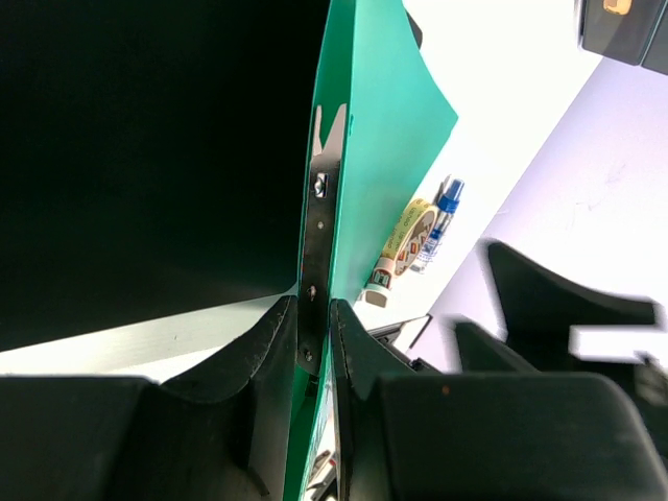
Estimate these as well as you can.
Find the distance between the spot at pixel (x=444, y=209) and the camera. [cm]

50.0

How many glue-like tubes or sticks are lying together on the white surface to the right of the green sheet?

Two

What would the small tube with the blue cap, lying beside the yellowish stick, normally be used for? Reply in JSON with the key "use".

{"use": "probably holding and dispensing glue or a similar liquid"}

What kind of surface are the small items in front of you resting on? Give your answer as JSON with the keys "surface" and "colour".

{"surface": "flat tabletop", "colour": "white"}

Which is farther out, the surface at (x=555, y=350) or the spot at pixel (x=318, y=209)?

surface at (x=555, y=350)

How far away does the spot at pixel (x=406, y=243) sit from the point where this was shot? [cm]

47.1

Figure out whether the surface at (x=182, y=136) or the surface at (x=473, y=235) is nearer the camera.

surface at (x=182, y=136)

